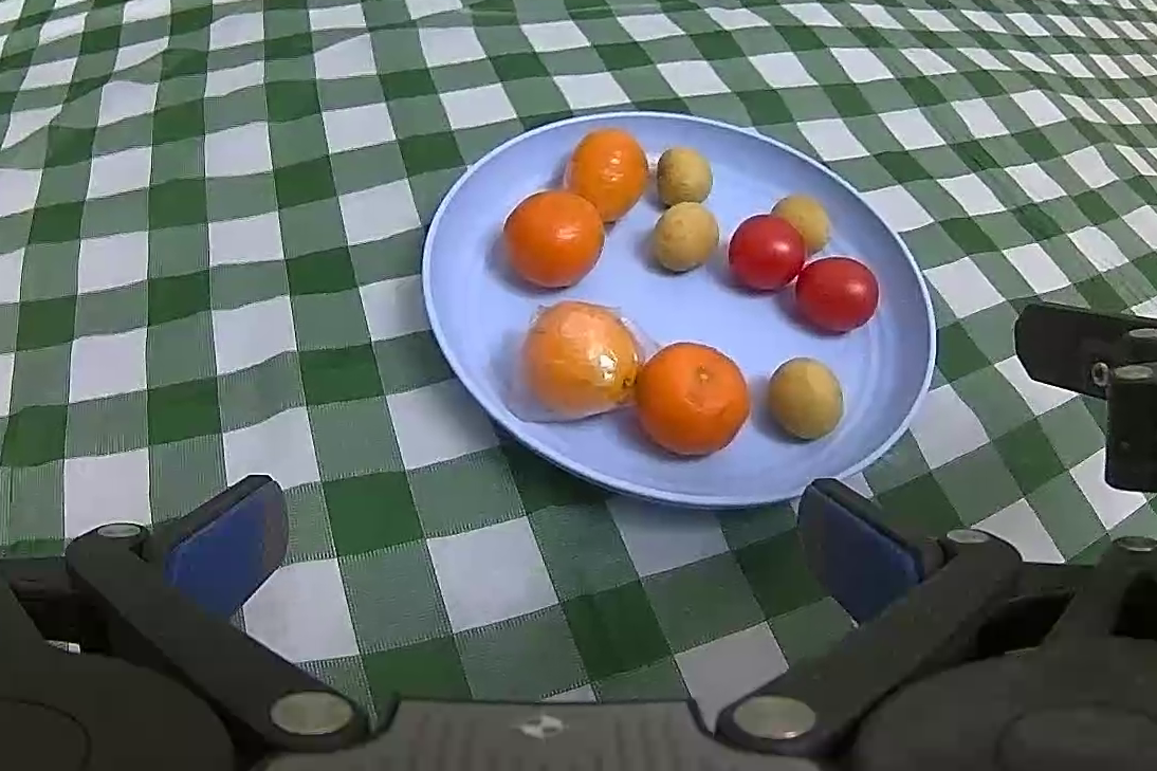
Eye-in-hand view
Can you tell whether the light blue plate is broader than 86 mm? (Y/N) Y
